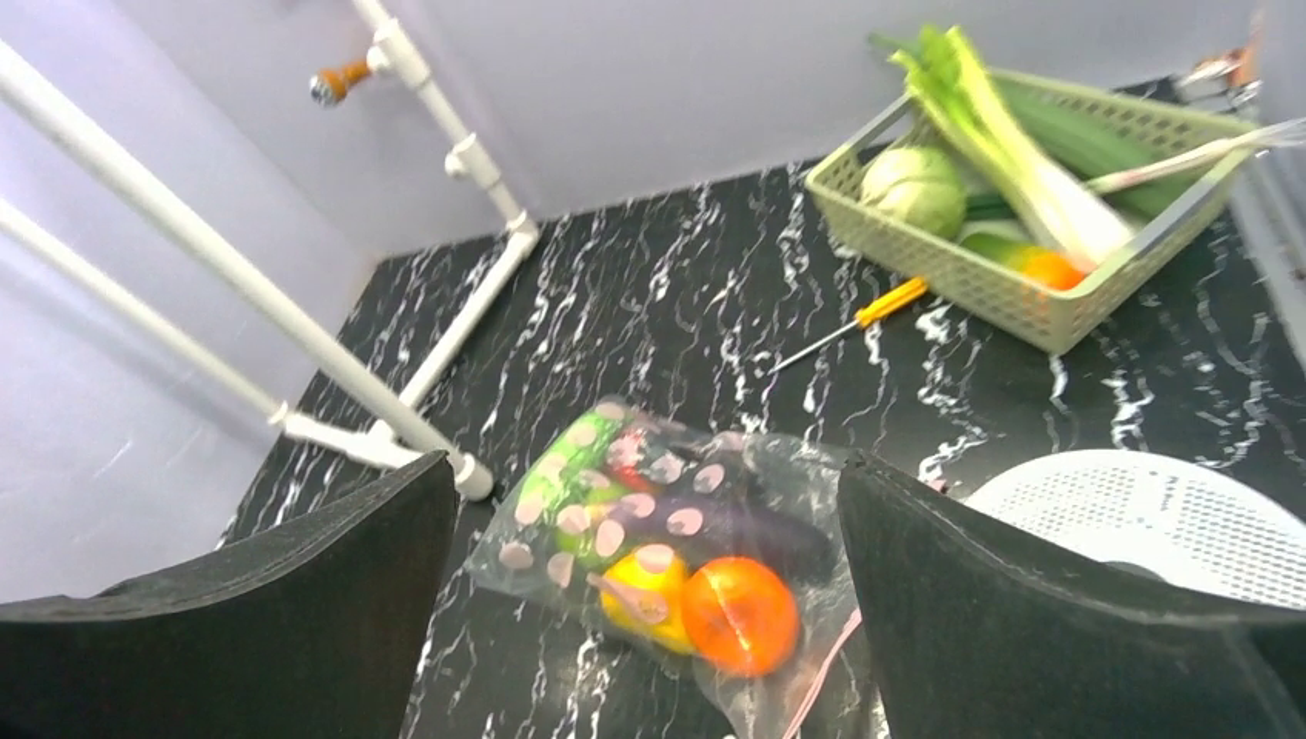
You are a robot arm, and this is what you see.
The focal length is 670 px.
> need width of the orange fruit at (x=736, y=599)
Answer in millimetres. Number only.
86
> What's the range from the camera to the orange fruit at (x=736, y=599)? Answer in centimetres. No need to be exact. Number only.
45
